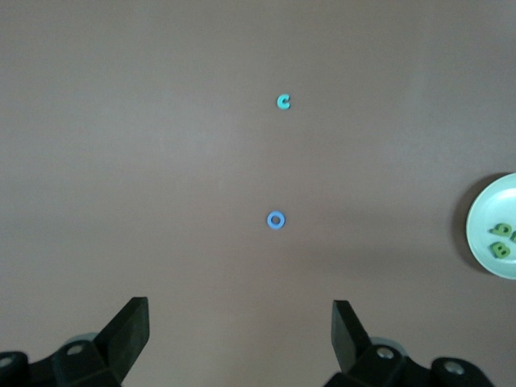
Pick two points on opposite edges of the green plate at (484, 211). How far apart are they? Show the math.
Actual size ~ 16.4 cm
Opposite edges: (490, 183), (490, 272)
Size in the image = 272 - 183 = 89 px
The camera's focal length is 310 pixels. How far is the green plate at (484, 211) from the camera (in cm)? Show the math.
Depth = focal length * actual size / size in the image = 310 * 16.4 / 89 = 57.1 cm
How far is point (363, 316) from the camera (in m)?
0.613
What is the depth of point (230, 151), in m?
0.593
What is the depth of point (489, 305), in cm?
60.3
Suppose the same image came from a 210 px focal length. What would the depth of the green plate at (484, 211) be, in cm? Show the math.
Depth = focal length * actual size / size in the image = 210 * 16.4 / 89 = 38.7 cm
